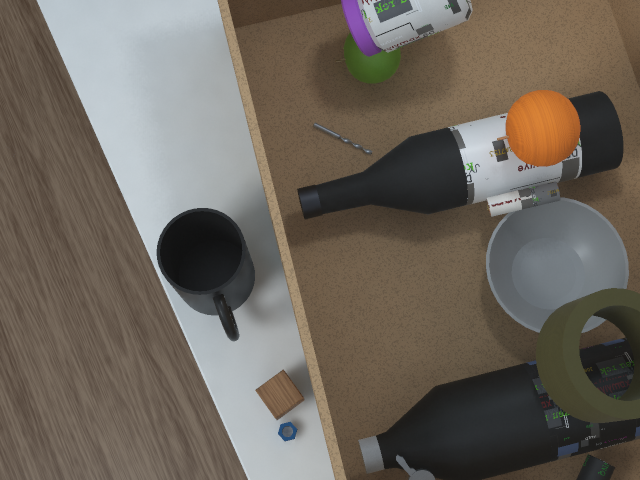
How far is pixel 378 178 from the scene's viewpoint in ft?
2.89

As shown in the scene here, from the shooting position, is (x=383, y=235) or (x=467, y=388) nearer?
(x=467, y=388)

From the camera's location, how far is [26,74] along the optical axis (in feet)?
6.09

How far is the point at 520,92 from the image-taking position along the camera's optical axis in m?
0.96

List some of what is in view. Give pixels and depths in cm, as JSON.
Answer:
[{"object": "bottle", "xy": [503, 421], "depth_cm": 80.0}, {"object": "bowl", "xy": [553, 260], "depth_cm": 91.8}]

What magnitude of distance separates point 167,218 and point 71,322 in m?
0.87

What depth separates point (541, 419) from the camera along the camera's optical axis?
801 mm

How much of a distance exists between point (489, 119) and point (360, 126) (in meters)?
0.13

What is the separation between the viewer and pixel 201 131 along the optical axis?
0.96 m

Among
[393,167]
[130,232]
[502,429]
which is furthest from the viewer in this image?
[130,232]

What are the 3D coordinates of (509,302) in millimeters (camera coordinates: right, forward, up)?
(177, 892, -58)

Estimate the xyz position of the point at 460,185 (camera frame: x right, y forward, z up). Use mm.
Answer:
(129, 872, 50)

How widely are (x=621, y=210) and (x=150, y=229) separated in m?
0.46

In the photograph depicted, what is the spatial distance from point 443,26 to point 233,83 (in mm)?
233

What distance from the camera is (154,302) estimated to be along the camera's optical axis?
5.732ft

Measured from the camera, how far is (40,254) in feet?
5.81

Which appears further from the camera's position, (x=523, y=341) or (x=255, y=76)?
(x=255, y=76)

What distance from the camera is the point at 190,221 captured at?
0.85 meters
